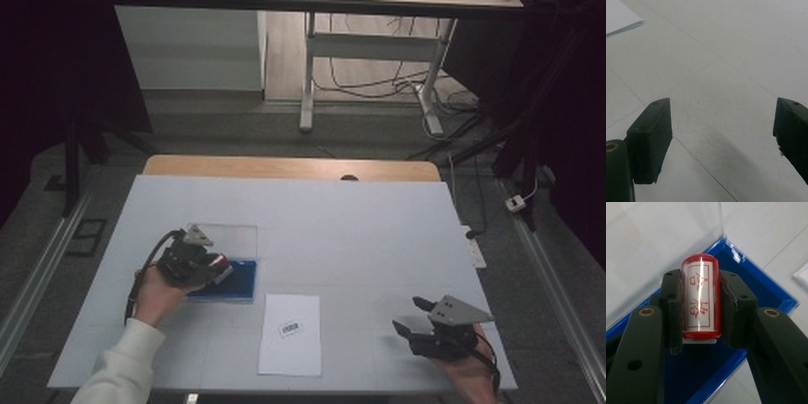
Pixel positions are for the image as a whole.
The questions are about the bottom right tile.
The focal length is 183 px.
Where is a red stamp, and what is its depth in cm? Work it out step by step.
Location: (700, 297)
Edges: (700, 253), (702, 339)
Size in the image = √((702 − 700)² + (339 − 253)²) = 86 px
Real size ≈ 4.8 cm
Depth = focal length × real size / size in the image = 183 × 4.8 / 86 = 10.2 cm
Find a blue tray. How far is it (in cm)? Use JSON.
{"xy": [769, 292], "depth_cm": 14.6}
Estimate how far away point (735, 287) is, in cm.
9.2
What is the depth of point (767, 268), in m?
0.169
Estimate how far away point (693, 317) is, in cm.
9.9
